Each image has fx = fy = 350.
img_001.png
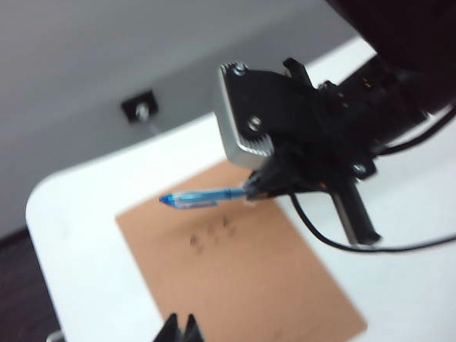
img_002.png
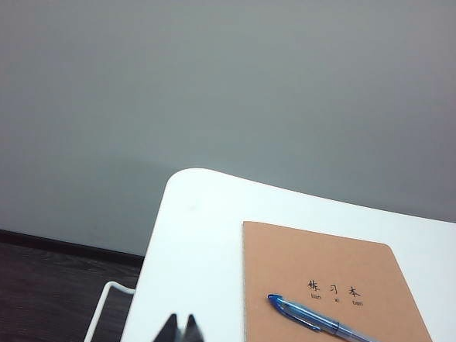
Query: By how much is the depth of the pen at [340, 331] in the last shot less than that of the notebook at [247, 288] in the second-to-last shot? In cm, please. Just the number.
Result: 6.4
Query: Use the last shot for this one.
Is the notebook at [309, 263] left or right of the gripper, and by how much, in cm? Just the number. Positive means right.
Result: 10.9
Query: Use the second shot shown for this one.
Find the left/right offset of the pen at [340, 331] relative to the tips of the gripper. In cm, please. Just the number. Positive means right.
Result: 11.9
